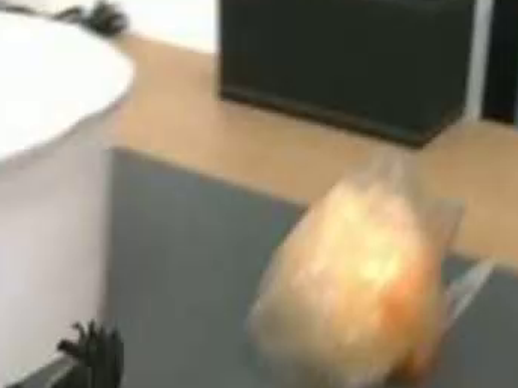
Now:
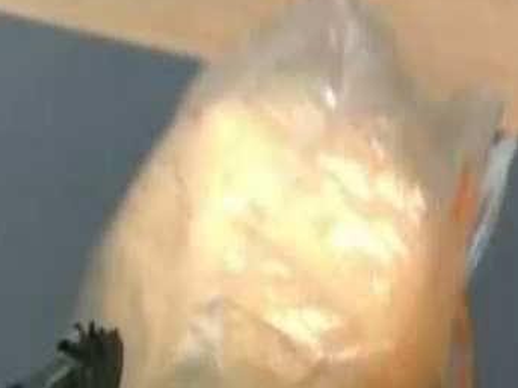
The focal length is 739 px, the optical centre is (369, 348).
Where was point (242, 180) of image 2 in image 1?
[350, 223]
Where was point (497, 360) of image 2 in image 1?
[473, 359]
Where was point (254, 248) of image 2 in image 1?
[353, 249]
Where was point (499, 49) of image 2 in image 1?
[509, 233]
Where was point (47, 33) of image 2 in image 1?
[242, 194]
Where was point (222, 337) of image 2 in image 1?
[336, 284]
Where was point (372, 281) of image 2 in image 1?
[401, 268]
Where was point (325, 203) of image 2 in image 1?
[384, 235]
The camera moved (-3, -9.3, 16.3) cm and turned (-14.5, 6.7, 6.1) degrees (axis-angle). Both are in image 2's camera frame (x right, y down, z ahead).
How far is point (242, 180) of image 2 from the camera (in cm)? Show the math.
Same point in image 1: (350, 223)
Lens distortion: small, but non-square pixels can throw off triangulation
Depth ~ 13.5 cm
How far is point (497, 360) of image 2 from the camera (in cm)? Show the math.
Same point in image 1: (473, 359)
Lens distortion: small
Corrected for the turn = (473, 359) rotated by (14.5, -6.7, -6.1) degrees = (378, 163)
Parallax in y = 163 - 360 = -197 px
Pixels from centre = 163 - 348 = -185 px
Depth = (focal length * move down - pixels from centre * move ahead) / parallax = (739 * (-9.3) - (-185) * 16.3) / (-197) = (-6872.7 - (-3015.5)) / (-197) = -3857.2 / (-197) = 19.6 cm
